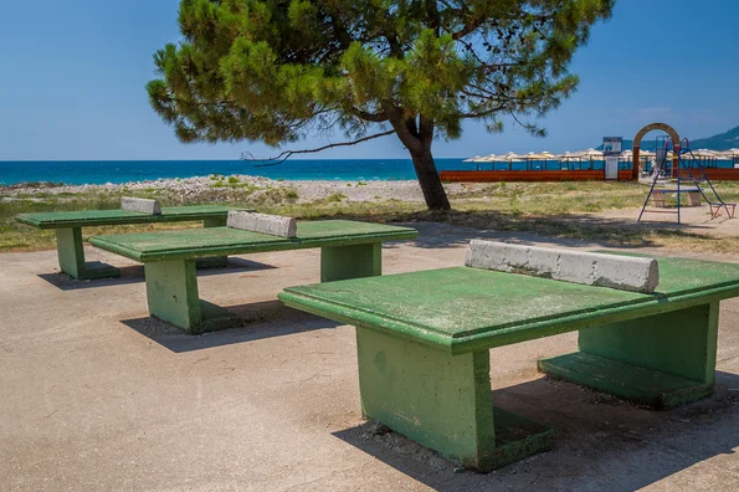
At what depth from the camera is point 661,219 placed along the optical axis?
553 inches

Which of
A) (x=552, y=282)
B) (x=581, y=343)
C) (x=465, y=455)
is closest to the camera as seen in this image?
(x=465, y=455)

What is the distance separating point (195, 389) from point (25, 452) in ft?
3.57

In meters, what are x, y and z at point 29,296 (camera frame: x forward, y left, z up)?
(7.44, 3.44, -0.51)

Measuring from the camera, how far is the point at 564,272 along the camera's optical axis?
4022 millimetres

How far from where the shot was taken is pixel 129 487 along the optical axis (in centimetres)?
312

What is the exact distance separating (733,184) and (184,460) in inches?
1084

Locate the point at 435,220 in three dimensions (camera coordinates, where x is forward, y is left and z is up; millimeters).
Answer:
(14109, -1262, 488)

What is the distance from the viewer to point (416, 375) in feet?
11.4

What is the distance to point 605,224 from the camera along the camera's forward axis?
13.2 m

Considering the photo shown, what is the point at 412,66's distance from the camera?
1146cm

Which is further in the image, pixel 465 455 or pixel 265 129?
pixel 265 129

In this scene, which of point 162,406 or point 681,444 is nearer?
point 681,444

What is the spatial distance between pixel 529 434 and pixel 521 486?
0.40m

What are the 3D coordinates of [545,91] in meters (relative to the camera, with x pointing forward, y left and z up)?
(13.60, -3.26, 2.86)

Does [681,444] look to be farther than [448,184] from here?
No

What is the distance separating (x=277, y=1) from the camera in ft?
43.8

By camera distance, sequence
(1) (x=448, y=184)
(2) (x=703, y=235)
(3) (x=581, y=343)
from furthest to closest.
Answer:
(1) (x=448, y=184) > (2) (x=703, y=235) > (3) (x=581, y=343)

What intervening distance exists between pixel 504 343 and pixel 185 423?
6.06 ft

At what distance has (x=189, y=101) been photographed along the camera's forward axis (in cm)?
1387

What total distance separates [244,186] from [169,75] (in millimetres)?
16991

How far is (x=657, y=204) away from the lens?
659 inches

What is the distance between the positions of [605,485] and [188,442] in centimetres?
194
